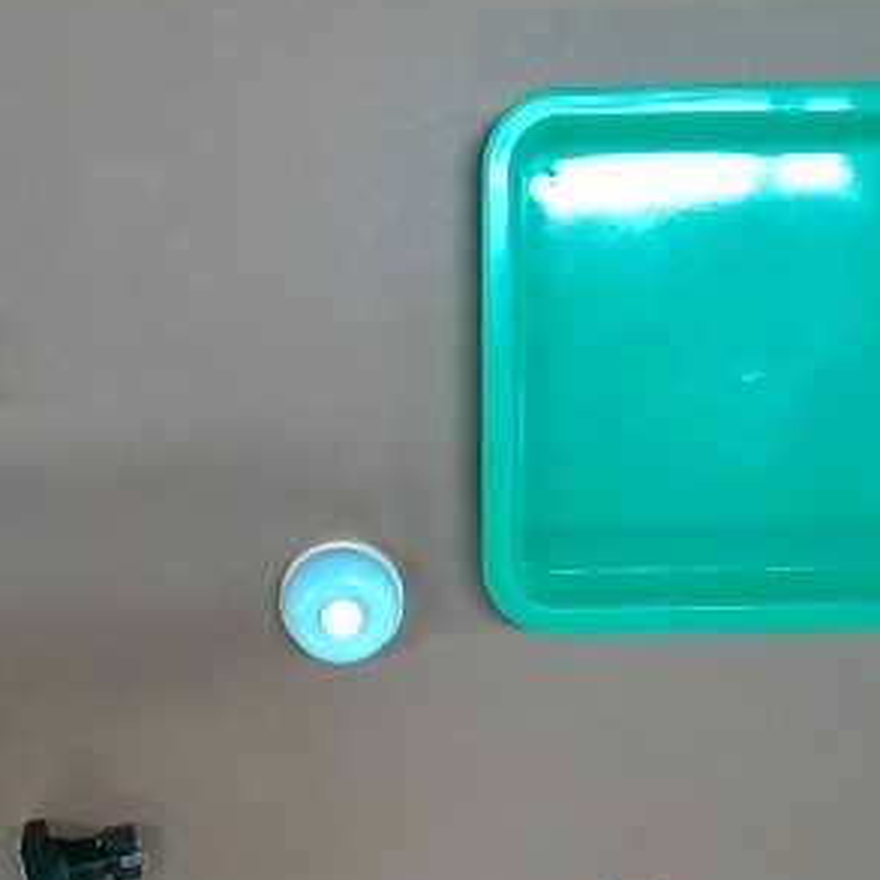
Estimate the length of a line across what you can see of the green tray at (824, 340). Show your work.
Actual size ≈ 26.6 cm
Edge pixels: (832, 84), (840, 625)
Size in the image = sqrt((840 - 832)^2 + (625 - 84)^2) = 541 px
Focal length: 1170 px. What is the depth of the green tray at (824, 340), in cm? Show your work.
Distance from the camera = focal length * actual size / size in the image = 1170 * 26.6 / 541 = 57.5 cm
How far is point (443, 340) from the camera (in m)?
0.594
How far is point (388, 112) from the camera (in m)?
0.575
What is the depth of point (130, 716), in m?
0.632
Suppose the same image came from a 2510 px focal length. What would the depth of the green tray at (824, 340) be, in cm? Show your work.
Distance from the camera = focal length * actual size / size in the image = 2510 * 26.6 / 541 = 123.4 cm
